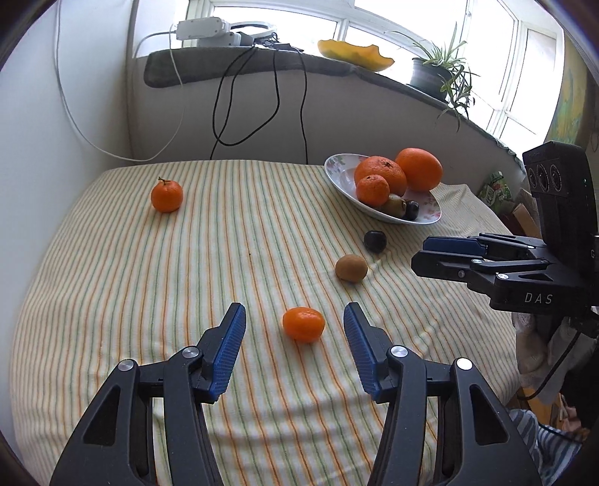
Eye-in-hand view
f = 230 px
[INFO] pixel (195, 147) distance to camera: 43 centimetres.
[INFO] farther target (pixel (164, 233), pixel (179, 413)): Pixel (164, 233).
[INFO] depth of pixel (253, 323): 16 centimetres.
[INFO] pixel (334, 116) depth: 45 centimetres.
[INFO] pixel (278, 57) distance from lens: 33 centimetres.
